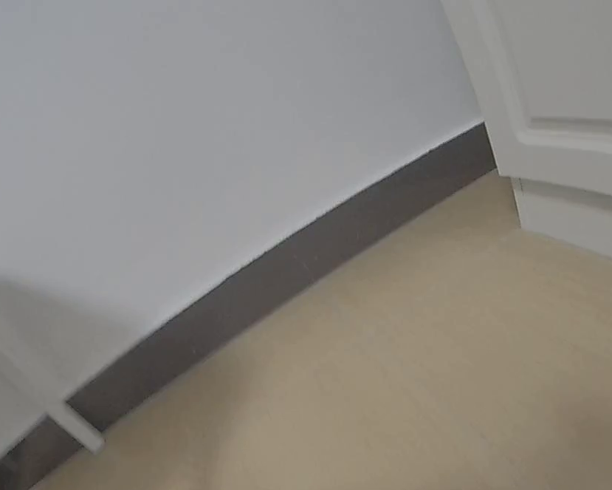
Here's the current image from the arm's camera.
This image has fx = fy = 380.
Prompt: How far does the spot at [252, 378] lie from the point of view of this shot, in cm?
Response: 49.9

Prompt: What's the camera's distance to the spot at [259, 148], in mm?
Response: 584

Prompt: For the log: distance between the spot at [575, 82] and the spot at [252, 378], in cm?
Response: 50.2

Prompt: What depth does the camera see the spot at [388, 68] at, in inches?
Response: 24.4

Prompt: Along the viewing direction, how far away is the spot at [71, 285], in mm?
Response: 528

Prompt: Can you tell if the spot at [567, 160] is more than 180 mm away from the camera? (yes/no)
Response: yes

